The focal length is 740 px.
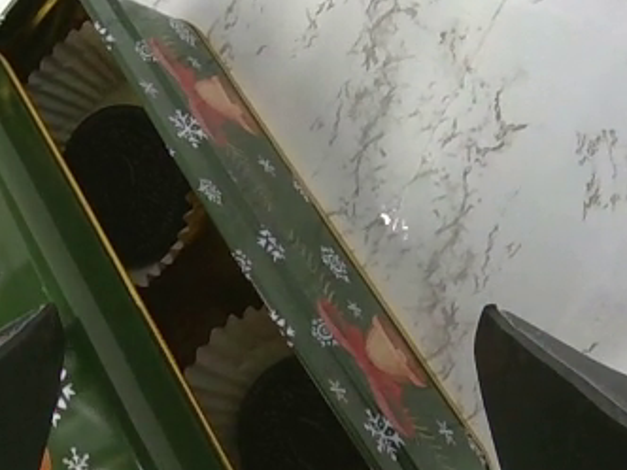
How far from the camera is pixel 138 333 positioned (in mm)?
157

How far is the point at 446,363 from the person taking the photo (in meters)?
0.193

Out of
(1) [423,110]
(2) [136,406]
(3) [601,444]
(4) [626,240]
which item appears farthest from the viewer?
(1) [423,110]

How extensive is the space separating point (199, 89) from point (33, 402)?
0.299 feet

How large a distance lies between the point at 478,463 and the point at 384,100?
0.095 m

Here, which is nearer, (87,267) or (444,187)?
(87,267)

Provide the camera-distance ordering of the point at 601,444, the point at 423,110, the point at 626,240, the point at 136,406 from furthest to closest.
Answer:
the point at 423,110 > the point at 626,240 > the point at 136,406 > the point at 601,444

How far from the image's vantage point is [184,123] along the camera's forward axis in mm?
169

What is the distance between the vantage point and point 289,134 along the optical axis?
0.695 ft

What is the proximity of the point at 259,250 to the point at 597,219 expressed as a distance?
8.2 centimetres

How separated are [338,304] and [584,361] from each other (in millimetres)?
66

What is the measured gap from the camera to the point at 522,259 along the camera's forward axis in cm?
18.5

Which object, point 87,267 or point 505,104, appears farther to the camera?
point 505,104

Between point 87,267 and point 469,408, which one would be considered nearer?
point 87,267

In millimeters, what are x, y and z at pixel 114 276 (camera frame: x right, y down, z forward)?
(-44, 9, 162)

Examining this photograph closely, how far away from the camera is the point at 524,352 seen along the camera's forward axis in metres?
0.126

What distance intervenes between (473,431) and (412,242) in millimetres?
51

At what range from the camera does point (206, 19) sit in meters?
0.224

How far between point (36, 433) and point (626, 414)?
0.324 ft

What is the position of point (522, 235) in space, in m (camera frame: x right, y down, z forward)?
(0.051, 0.000, 0.185)

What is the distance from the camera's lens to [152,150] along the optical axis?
0.593 ft

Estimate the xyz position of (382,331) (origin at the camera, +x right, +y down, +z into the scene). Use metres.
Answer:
(0.017, 0.024, 0.183)

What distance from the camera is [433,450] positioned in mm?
158
